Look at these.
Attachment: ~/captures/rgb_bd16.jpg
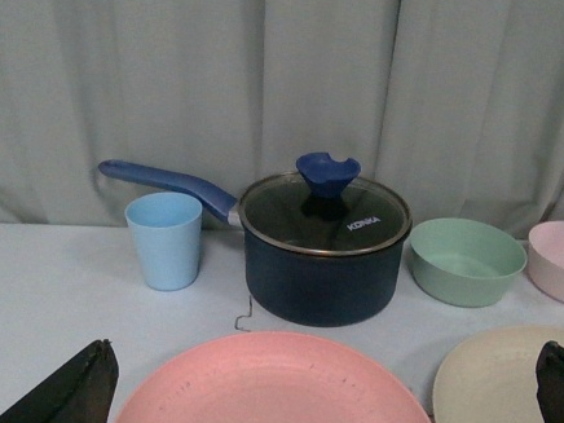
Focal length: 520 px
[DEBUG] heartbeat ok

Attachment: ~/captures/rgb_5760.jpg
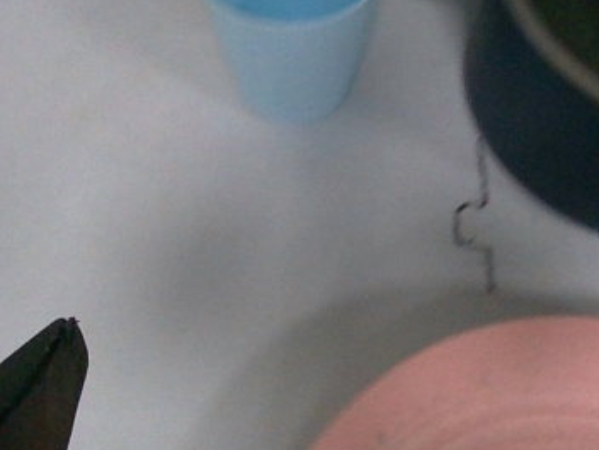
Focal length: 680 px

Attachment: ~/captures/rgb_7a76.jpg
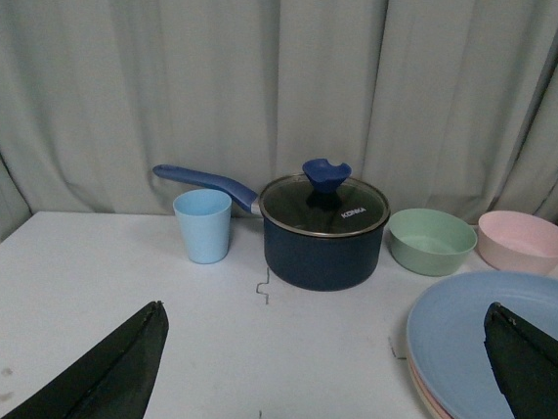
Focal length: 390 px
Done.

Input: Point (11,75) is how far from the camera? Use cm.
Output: Roughly 50.8 centimetres.
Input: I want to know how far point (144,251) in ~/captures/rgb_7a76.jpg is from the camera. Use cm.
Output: I'd say 56.8 centimetres.
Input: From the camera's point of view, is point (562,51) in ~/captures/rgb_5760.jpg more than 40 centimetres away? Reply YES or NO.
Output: NO
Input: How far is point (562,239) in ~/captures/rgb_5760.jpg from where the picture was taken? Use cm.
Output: Around 29.4 centimetres.
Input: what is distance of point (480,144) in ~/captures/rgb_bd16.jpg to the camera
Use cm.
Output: Close to 57.7 centimetres.
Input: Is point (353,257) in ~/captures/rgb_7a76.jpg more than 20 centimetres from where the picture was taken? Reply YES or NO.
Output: YES
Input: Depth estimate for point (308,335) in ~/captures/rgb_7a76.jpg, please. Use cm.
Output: Around 42.6 centimetres.
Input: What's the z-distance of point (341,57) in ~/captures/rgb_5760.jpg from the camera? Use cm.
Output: Close to 27.0 centimetres.
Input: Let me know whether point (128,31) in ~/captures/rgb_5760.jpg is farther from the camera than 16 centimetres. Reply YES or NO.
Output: YES
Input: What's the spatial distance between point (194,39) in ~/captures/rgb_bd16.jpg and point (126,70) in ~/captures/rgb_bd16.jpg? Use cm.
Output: I'd say 7.7 centimetres.
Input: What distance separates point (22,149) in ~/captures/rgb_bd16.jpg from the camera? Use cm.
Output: It's about 56.7 centimetres away.
